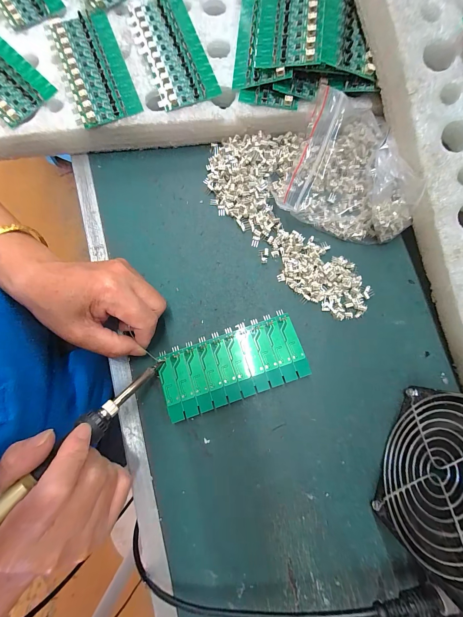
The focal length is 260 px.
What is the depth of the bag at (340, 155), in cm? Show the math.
Endpoints: (370, 102), (315, 226)
Real span ≈ 14.3 cm
Span in pixels = √((370 - 315)² + (226 - 102)²) = 136 px
Distance from the camera = focal length · real span / span in pixels = 260 · 14.3 / 136 = 27.3 cm
